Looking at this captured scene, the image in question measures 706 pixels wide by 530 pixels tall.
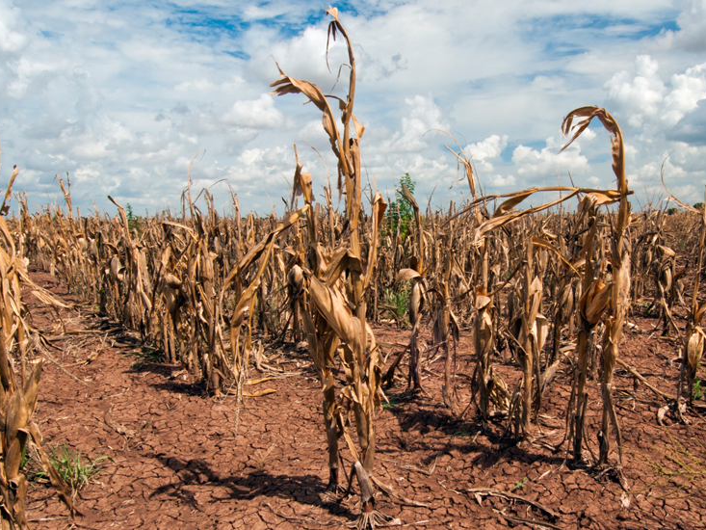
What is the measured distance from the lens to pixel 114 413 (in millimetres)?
3819

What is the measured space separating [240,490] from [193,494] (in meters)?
0.23

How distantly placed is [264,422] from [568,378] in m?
2.40

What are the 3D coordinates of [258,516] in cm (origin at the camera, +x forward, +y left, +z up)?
(253, 43, -118)

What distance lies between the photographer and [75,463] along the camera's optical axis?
296 cm

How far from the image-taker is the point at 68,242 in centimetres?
849

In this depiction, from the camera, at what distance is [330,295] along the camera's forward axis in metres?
2.06

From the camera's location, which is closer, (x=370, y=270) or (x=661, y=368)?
(x=370, y=270)

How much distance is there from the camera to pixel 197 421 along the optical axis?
144 inches

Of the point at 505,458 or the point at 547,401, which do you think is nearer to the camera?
the point at 505,458

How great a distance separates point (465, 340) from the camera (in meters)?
5.09

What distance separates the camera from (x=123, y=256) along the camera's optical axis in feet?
18.3

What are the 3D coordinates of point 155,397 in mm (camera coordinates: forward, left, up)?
(4075, 1417, -974)

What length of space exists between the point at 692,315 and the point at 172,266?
359 centimetres

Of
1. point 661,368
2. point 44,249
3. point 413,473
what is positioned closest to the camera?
point 413,473

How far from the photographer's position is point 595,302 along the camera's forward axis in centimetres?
220

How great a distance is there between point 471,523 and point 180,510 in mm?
1400

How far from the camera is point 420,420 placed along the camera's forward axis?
11.3 ft

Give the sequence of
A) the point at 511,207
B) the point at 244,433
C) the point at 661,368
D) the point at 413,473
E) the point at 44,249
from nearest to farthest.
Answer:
the point at 511,207 → the point at 413,473 → the point at 244,433 → the point at 661,368 → the point at 44,249

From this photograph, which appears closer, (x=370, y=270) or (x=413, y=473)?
(x=370, y=270)

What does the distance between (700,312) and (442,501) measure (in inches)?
73.7

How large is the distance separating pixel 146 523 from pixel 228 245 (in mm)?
3575

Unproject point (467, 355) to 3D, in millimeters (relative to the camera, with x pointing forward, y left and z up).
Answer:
(4524, -1027, -800)
